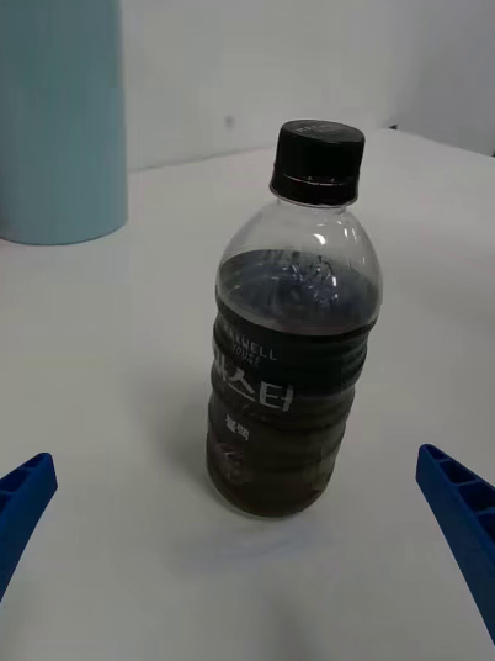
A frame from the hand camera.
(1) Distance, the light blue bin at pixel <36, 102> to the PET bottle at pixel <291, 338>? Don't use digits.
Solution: Thirty-four centimetres.
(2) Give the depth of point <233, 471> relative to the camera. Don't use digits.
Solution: Twenty-three centimetres.
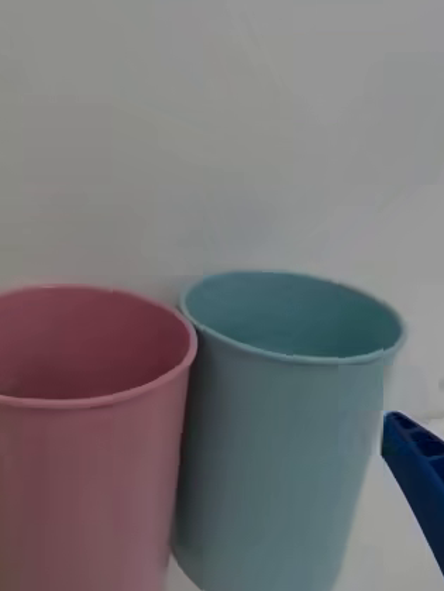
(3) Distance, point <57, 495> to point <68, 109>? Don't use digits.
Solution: Twenty-six centimetres.
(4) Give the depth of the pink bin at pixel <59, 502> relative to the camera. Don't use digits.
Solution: Twenty-nine centimetres.
